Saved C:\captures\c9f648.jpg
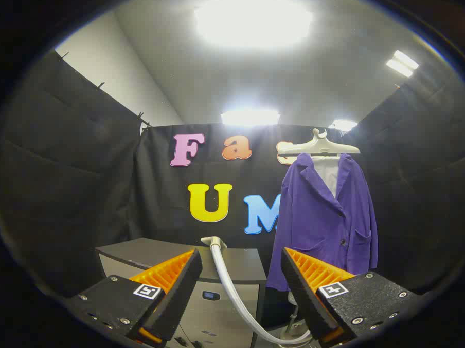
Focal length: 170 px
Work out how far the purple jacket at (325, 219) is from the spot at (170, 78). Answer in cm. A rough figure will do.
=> The straight-line distance between the purple jacket at (325, 219) and the spot at (170, 78) is 226 centimeters.
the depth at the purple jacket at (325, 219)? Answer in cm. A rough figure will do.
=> The purple jacket at (325, 219) is at a depth of 51 centimeters.
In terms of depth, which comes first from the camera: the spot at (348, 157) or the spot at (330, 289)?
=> Of the spot at (348, 157) and the spot at (330, 289), the one in front from the camera's view is the spot at (330, 289).
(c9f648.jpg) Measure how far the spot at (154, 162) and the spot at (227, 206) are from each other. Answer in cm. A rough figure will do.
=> The direct distance between the spot at (154, 162) and the spot at (227, 206) works out to 67 centimeters.
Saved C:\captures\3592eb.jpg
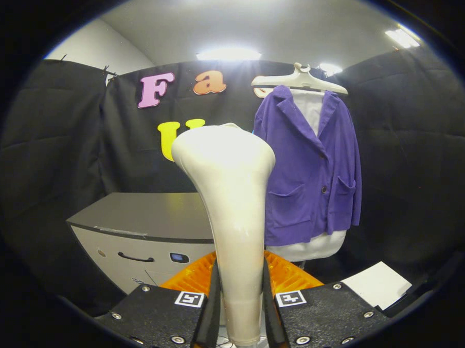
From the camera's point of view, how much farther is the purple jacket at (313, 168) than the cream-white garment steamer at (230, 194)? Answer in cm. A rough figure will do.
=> With the cream-white garment steamer at (230, 194) set to zero depth, the purple jacket at (313, 168) sits at 37 centimeters.
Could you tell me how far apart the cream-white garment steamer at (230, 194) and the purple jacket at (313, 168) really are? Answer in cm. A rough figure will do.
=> Going straight from the cream-white garment steamer at (230, 194) to the purple jacket at (313, 168) covers 45 centimeters.
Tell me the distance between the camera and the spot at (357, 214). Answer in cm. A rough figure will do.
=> Seen from the camera, the spot at (357, 214) lies at a depth of 50 centimeters.
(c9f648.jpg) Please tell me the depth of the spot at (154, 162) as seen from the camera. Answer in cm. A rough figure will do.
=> The camera depth at the spot at (154, 162) is 119 centimeters.
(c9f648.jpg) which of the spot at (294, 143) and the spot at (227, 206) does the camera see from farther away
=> Measured from the camera, the farther of the spot at (294, 143) and the spot at (227, 206) is the spot at (294, 143).
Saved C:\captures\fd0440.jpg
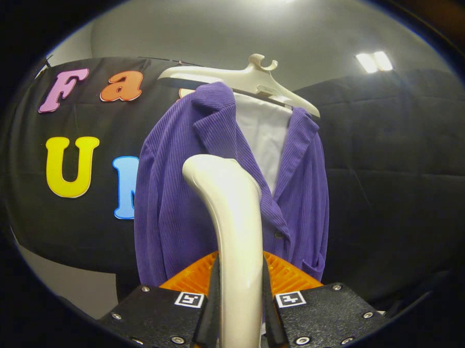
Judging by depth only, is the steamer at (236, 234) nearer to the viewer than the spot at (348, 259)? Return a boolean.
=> True
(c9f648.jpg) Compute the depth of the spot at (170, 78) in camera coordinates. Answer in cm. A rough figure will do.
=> The photo places the spot at (170, 78) at a depth of 169 centimeters.
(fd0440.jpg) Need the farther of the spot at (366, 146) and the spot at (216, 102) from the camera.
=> Between the spot at (366, 146) and the spot at (216, 102), the one lying at greater depth is the spot at (366, 146).
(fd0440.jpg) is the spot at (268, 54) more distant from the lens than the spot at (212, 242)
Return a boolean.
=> True
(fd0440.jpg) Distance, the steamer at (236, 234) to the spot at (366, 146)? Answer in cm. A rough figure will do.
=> distance from the steamer at (236, 234) to the spot at (366, 146) is roughly 76 centimeters
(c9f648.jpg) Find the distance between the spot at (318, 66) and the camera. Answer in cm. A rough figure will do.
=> Measured from the camera, the spot at (318, 66) is 145 centimeters away.
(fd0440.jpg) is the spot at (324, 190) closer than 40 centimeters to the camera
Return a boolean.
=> True
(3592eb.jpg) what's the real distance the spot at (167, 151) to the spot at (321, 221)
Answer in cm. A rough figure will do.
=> From the spot at (167, 151) to the spot at (321, 221) it is 94 centimeters.
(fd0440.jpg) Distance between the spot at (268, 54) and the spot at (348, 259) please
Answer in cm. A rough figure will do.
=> The direct distance between the spot at (268, 54) and the spot at (348, 259) works out to 263 centimeters.
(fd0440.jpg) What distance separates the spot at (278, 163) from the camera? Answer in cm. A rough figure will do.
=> Looking through the camera, the spot at (278, 163) is about 28 centimeters away.
